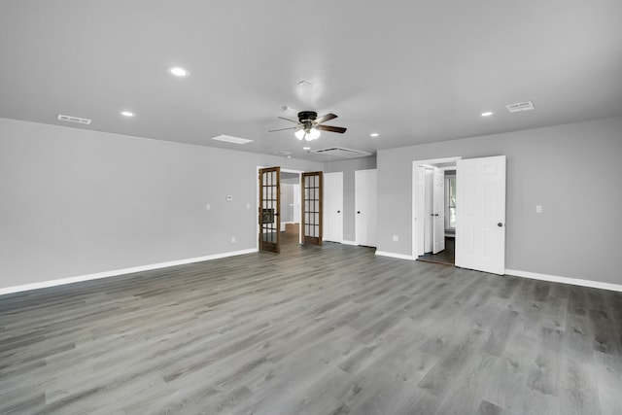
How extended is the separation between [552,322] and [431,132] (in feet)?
10.8

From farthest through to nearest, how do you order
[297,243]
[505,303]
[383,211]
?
[297,243] → [383,211] → [505,303]

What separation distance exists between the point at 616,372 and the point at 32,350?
511 cm

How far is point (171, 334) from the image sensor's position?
2875mm

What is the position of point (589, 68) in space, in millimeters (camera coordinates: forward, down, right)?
(2557, -1291, 2586)

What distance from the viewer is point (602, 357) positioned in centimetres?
244

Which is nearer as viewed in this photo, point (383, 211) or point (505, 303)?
point (505, 303)

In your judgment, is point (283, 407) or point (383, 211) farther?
point (383, 211)

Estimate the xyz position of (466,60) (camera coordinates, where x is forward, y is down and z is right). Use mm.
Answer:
(2434, -1298, 1371)

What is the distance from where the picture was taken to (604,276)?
4.22 meters

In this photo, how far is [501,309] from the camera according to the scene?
3.49m

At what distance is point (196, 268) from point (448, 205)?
27.0 feet

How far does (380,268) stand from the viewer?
548cm

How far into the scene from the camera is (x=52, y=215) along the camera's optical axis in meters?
4.48

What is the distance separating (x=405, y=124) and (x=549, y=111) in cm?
187

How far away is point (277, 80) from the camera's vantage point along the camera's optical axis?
2.79 meters

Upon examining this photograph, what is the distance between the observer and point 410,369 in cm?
228

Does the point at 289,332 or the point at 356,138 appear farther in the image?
the point at 356,138

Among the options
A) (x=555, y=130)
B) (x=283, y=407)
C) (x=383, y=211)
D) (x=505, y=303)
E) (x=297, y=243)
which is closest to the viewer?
(x=283, y=407)

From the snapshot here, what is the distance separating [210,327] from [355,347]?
1587 millimetres

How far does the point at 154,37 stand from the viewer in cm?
206

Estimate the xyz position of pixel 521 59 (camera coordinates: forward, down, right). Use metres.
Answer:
(2.41, -1.29, 1.84)

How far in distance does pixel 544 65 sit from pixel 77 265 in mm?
6884
